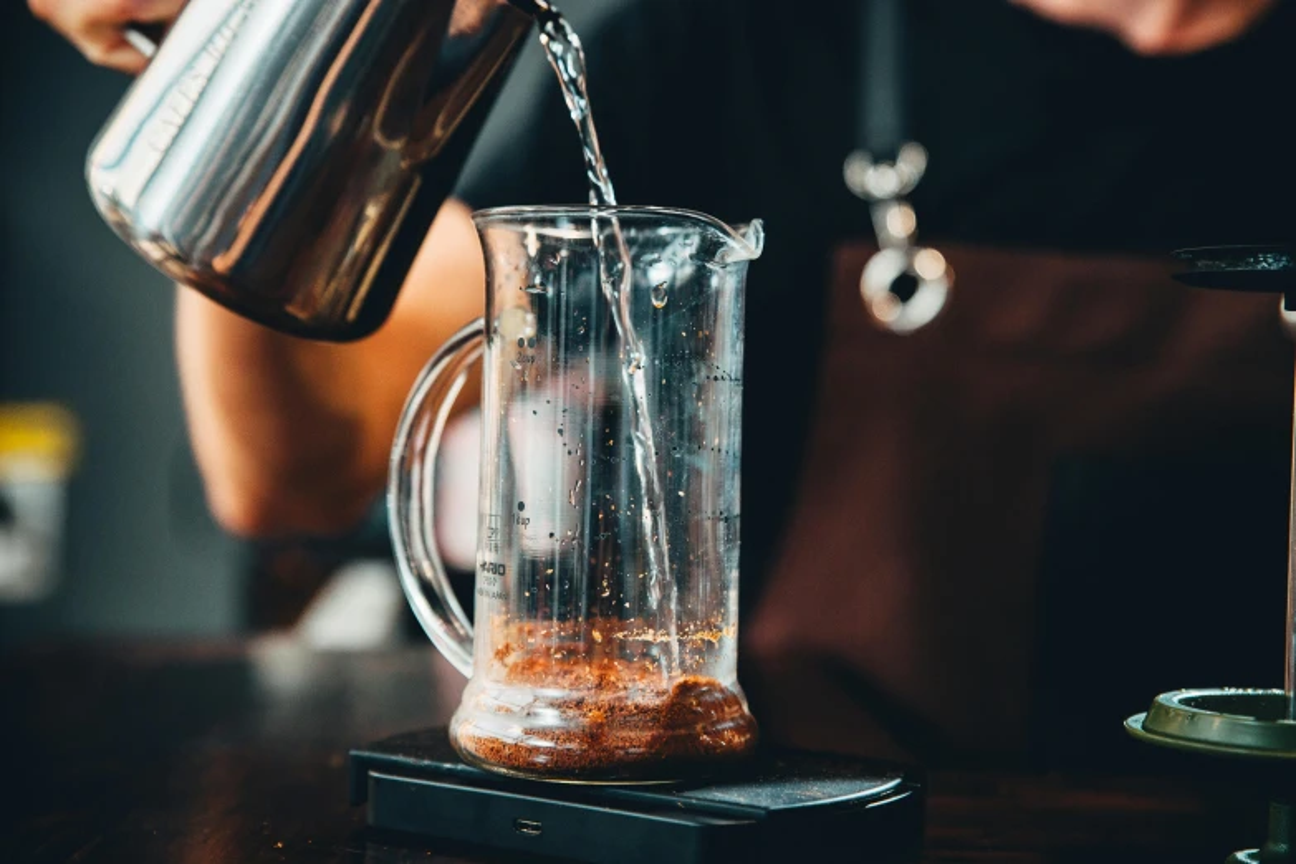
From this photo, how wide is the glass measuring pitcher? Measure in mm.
The glass measuring pitcher is roughly 94 millimeters across.
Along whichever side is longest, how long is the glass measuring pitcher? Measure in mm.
Along its longest axis, the glass measuring pitcher measures 153 millimeters.
